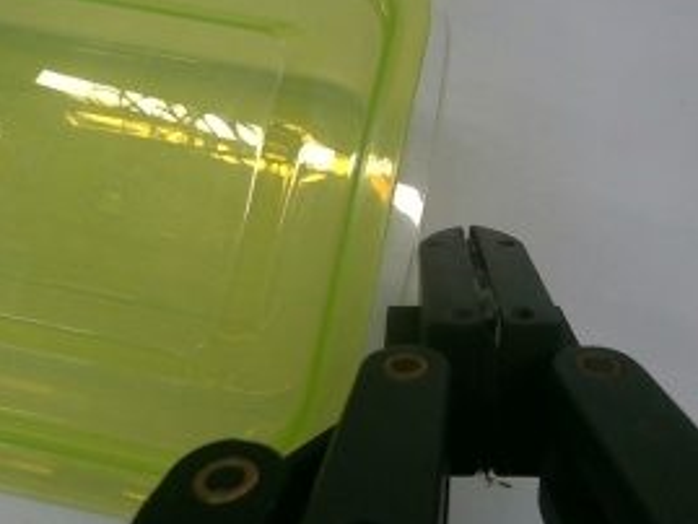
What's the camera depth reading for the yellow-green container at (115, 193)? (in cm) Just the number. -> 15.4
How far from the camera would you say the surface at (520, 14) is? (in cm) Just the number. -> 16.2
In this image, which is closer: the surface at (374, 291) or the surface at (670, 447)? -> surface at (670, 447)
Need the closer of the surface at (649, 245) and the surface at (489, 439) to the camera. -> surface at (489, 439)
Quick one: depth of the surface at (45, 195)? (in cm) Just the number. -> 15.6
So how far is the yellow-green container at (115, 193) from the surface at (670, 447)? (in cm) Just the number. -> 14.2
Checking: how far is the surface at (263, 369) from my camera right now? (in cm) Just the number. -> 14.0
